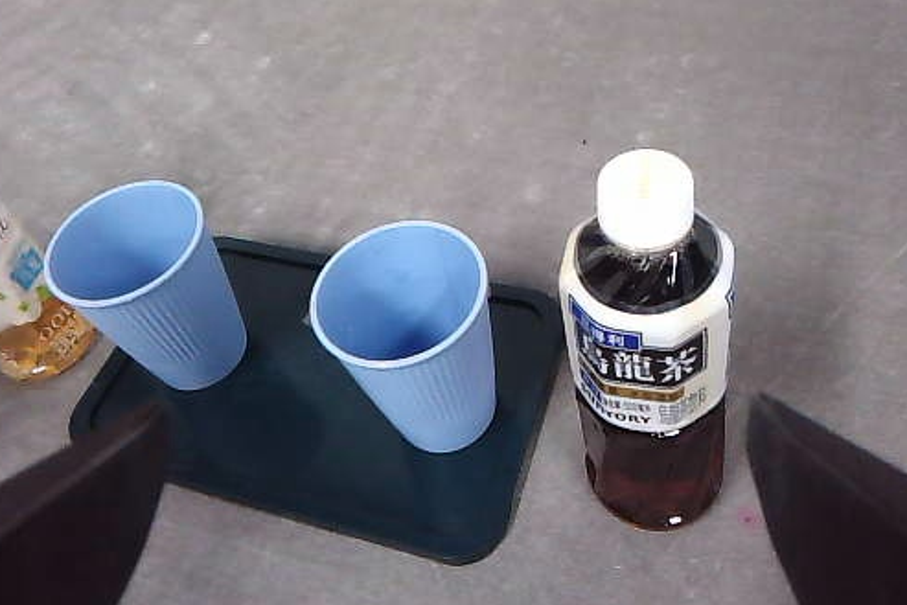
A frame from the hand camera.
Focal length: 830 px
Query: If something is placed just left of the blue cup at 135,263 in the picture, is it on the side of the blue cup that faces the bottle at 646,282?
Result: no
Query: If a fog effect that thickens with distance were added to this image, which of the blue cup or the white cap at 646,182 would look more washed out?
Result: the blue cup
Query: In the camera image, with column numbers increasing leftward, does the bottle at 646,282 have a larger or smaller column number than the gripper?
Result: smaller
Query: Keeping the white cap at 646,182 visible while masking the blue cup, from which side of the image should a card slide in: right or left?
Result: left
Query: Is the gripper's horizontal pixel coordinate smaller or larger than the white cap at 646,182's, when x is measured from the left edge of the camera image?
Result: smaller
